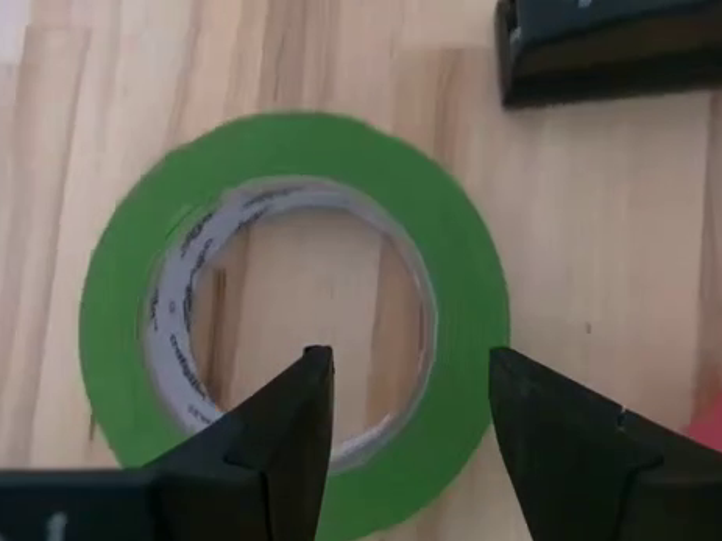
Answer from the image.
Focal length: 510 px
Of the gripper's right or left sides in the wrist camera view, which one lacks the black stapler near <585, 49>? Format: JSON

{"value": "left"}

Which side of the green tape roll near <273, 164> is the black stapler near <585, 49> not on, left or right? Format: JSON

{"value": "left"}

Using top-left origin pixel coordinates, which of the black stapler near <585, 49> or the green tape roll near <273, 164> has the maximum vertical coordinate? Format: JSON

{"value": "the green tape roll"}

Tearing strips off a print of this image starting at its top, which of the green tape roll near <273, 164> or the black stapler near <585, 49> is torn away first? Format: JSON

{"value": "the black stapler"}

